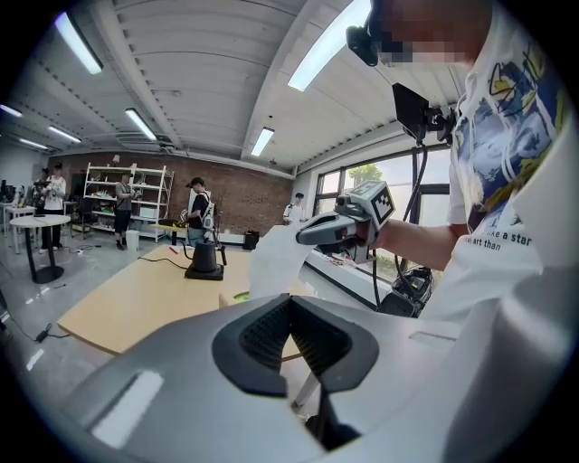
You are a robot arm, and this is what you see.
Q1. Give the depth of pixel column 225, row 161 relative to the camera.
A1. It's about 3.5 m away.

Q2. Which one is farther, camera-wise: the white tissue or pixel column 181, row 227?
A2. Pixel column 181, row 227, by depth.

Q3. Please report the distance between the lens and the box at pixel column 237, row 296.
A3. 0.4 m from the camera.

